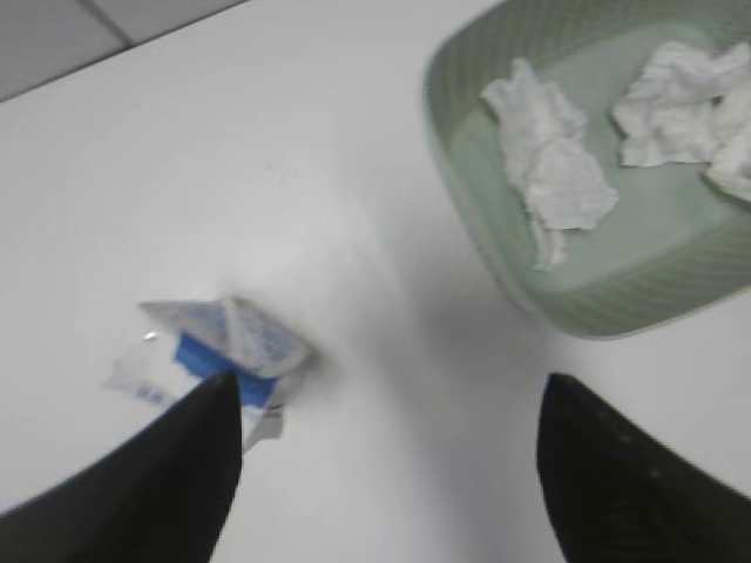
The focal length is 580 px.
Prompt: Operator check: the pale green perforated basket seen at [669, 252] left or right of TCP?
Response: right

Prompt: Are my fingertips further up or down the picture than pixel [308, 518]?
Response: up

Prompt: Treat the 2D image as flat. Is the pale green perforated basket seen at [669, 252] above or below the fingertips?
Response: above

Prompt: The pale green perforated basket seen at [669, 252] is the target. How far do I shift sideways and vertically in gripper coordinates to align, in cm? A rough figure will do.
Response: right: 16 centimeters, down: 4 centimeters

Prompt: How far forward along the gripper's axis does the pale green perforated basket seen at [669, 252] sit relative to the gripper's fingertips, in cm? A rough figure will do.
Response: 20 centimeters

